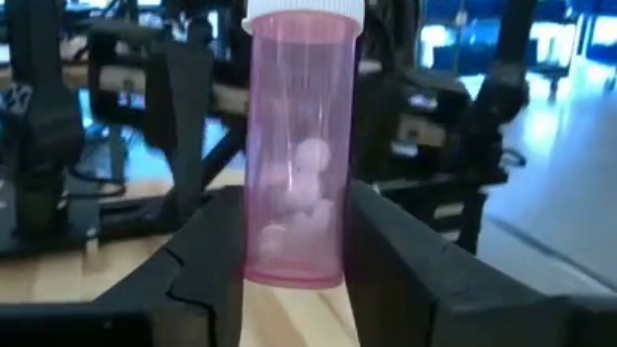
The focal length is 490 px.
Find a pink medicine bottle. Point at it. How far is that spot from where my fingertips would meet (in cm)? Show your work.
Where the fingertips would meet: pixel (287, 208), depth ~ 11.0 cm
Pink medicine bottle: pixel (299, 162), depth ~ 9.9 cm
Forward = object depth - fingertip depth = 9.9 - 11.0 = -1.1 cm
Right of the fingertips ~ 0.1 cm
Down from the fingertips ~ -1.1 cm
Distance = sqrt(forward**2 + right**2 + down**2) = sqrt((-1.1)**2 + 0.1**2 + (-1.1)**2) = 1.6 cm
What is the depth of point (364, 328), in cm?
8.5
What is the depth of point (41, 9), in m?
0.472
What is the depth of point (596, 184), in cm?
293.7
